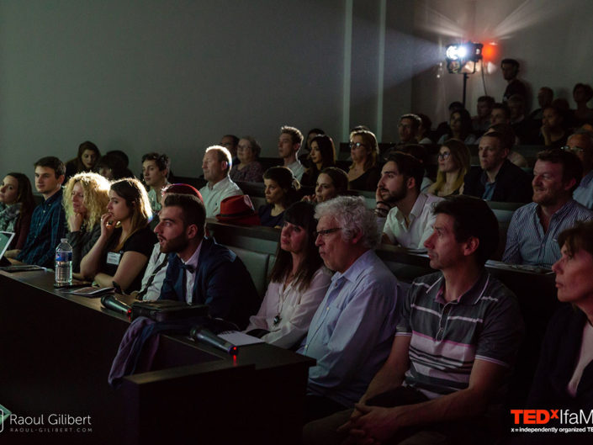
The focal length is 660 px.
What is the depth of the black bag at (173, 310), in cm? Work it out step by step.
Edge pixels: (129, 310), (208, 310)
True size: about 24.3 cm
Apparent size = 208 - 129 = 79 px
Depth = focal length * true size / apparent size = 660 * 24.3 / 79 = 203.0 cm
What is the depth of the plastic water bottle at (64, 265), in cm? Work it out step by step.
Edge pixels: (63, 238), (63, 286)
True size: about 20.9 cm
Apparent size = 286 - 238 = 48 px
Depth = focal length * true size / apparent size = 660 * 20.9 / 48 = 287.4 cm
